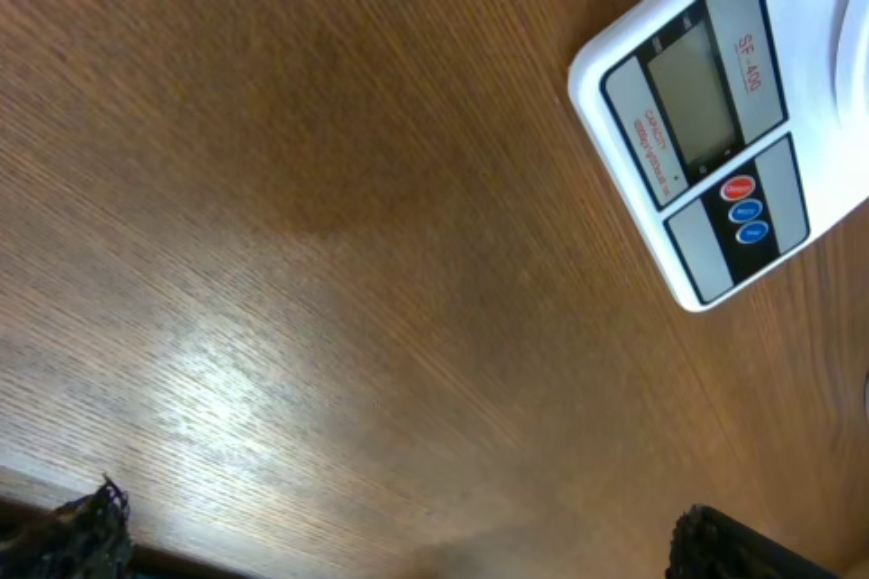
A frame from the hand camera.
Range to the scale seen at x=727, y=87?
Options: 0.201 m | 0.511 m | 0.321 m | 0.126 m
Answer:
0.201 m
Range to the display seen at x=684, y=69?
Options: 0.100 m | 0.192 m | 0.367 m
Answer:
0.192 m
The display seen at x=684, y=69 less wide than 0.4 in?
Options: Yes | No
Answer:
No
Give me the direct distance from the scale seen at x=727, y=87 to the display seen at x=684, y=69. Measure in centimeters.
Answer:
2.1 cm.
